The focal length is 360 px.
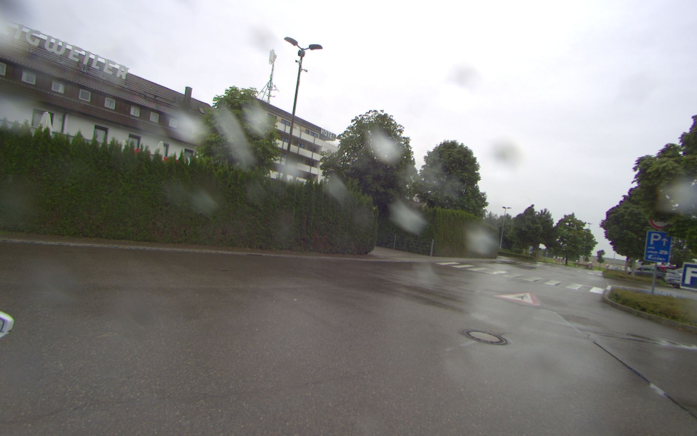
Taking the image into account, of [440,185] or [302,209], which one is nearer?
[302,209]

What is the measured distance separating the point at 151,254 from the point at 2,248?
3.55m

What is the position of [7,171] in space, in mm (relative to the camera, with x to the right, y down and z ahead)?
(-9158, -1440, 9585)

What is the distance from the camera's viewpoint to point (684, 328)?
8581 millimetres

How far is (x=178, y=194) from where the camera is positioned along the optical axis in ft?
39.5

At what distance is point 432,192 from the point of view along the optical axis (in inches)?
1445

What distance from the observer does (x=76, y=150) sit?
10.3 meters

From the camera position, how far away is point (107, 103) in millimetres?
30480

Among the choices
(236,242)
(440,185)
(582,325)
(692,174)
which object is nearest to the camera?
(582,325)

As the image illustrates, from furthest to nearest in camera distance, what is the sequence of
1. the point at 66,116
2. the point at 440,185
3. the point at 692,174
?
the point at 440,185
the point at 66,116
the point at 692,174

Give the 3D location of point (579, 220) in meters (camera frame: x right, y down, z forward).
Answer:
(42.15, -1.24, 65.84)

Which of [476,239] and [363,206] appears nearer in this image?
[363,206]

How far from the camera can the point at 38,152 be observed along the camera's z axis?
9.95m

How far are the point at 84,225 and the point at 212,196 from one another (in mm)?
3778

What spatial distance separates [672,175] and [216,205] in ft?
44.8

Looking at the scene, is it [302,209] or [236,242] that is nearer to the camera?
[236,242]

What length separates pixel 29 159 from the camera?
9.86 metres

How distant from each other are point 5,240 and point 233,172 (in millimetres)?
8049

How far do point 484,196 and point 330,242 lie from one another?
1026 inches

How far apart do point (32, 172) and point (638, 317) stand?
16827 mm

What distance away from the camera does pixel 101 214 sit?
10879 millimetres

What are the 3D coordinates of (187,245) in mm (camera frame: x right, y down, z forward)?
(-5588, 597, 12350)

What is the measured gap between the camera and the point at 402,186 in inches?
877
